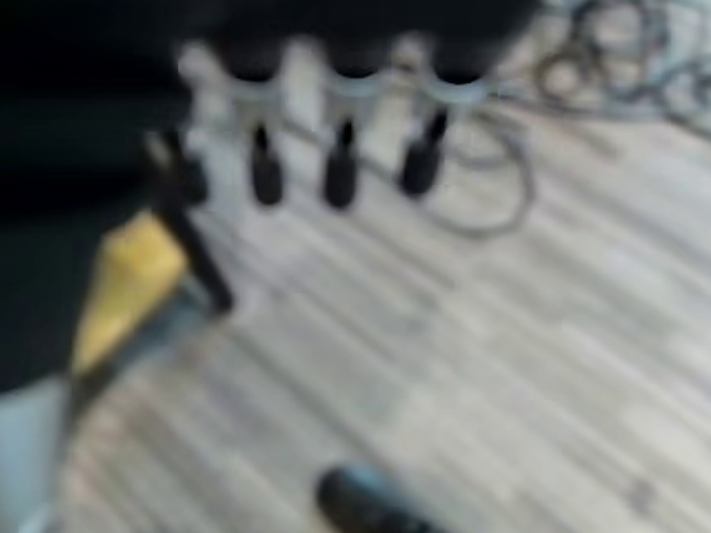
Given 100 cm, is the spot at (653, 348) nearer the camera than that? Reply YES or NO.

YES

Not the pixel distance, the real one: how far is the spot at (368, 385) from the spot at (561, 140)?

Somewhere around 45.5 cm.

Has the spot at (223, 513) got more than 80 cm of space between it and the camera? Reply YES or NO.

NO

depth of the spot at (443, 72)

About 13.0 cm.

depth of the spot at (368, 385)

61.0 cm.

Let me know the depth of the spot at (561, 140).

78.7 cm from the camera.

